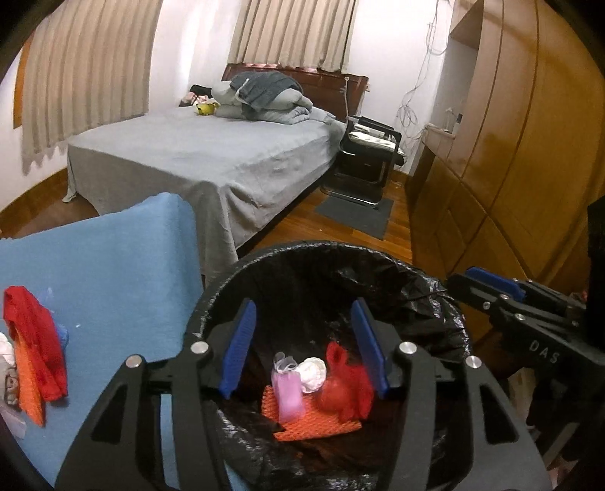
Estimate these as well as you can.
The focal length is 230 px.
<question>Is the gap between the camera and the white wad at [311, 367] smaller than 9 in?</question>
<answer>No.</answer>
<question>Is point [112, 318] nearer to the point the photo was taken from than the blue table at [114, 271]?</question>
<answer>Yes.</answer>
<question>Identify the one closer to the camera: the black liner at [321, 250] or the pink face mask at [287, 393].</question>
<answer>The pink face mask.</answer>
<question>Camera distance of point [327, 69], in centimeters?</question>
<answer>Around 191.3 cm.</answer>
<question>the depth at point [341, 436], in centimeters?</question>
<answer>Around 24.1 cm.</answer>
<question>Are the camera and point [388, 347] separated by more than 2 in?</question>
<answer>Yes.</answer>
